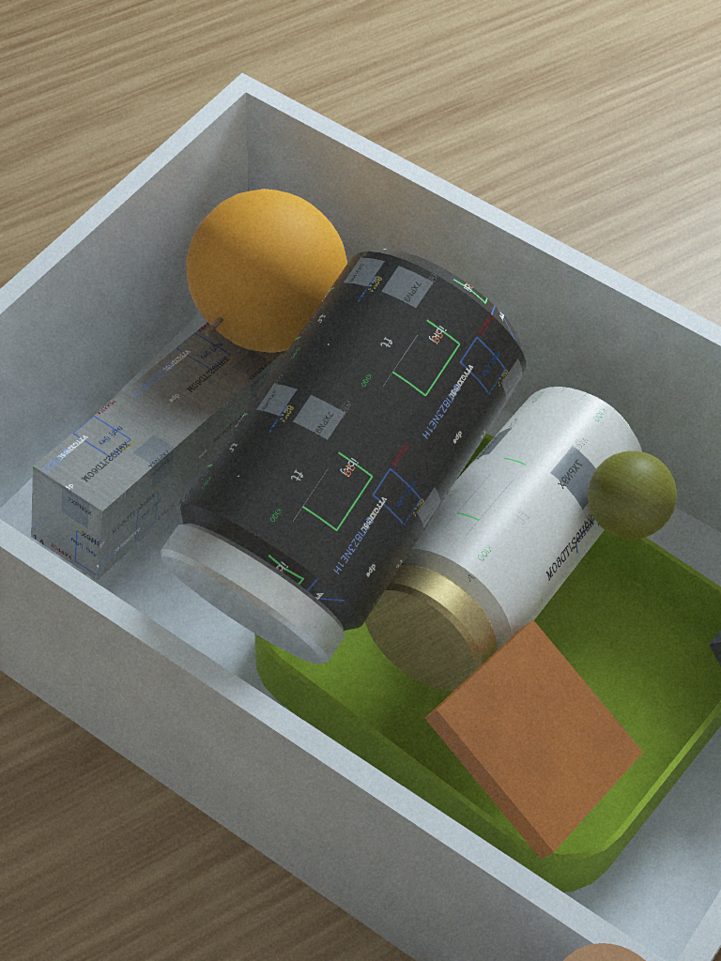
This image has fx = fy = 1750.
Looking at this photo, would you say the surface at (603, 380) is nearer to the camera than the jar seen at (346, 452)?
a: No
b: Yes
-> a
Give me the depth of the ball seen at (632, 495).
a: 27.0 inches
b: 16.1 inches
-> a
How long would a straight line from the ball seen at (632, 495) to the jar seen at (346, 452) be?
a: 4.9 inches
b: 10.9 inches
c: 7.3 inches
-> a
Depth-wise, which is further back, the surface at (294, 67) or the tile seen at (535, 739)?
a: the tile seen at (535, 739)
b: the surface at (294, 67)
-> b
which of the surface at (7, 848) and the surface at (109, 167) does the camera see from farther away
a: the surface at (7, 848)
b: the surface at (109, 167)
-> b
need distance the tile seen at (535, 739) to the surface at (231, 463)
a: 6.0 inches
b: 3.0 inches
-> a
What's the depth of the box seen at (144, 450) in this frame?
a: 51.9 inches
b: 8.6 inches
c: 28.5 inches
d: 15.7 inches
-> c
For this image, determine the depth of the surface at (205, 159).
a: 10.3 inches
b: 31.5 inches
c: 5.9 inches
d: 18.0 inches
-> b
